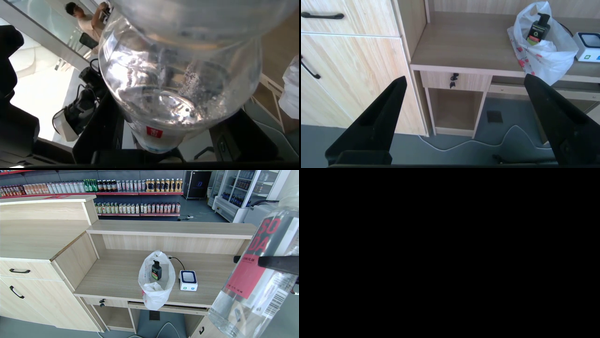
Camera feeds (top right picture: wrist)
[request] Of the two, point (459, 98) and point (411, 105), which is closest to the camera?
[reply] point (411, 105)
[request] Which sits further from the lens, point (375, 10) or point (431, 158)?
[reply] point (431, 158)
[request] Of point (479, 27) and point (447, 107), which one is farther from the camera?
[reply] point (447, 107)
